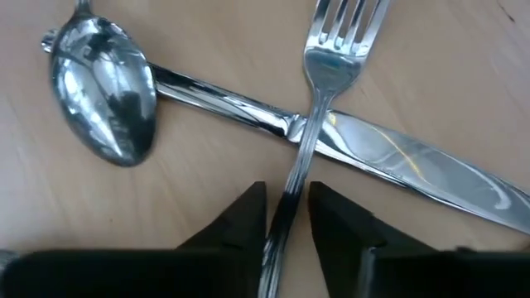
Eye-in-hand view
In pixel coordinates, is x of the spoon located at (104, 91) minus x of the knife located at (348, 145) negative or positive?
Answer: negative
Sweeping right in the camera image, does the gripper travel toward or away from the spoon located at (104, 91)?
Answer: away from
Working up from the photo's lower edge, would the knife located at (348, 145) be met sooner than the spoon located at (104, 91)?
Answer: yes
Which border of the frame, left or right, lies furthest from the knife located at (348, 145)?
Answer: left
